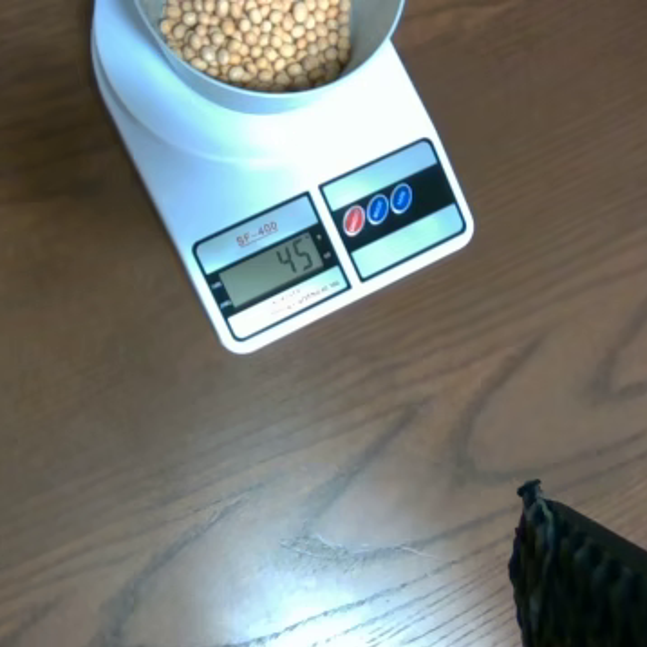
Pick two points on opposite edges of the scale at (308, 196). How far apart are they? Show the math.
Real size: about 15.1 cm
Opposite edges: (146, 189), (402, 66)
Size in pixels = sqrt((402 - 146)^2 + (189 - 66)^2) = 284 px
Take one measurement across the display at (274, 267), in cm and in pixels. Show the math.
Real size: about 5.1 cm
Opposite edges: (227, 289), (316, 249)
Size in pixels = sqrt((316 - 227)^2 + (289 - 249)^2) = 98 px
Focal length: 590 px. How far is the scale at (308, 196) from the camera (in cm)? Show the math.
Distance from the camera = focal length * real size / size in pixels = 590 * 15.1 / 284 = 31.4 cm
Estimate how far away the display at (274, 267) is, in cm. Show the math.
Distance from the camera = focal length * real size / size in pixels = 590 * 5.1 / 98 = 30.7 cm
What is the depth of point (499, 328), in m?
0.333
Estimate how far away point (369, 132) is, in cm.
30.8
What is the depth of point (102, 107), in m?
0.317
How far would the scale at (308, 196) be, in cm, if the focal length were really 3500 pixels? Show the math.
Distance from the camera = focal length * real size / size in pixels = 3500 * 15.1 / 284 = 186.1 cm
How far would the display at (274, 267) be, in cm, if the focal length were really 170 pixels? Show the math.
Distance from the camera = focal length * real size / size in pixels = 170 * 5.1 / 98 = 8.8 cm
